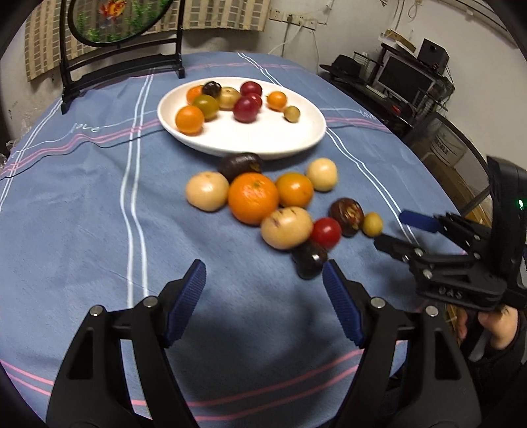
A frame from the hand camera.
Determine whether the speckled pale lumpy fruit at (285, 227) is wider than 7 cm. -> No.
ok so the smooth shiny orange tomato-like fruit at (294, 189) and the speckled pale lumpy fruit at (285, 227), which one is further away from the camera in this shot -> The smooth shiny orange tomato-like fruit lies farther out.
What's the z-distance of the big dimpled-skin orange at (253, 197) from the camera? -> Its depth is about 16.7 cm.
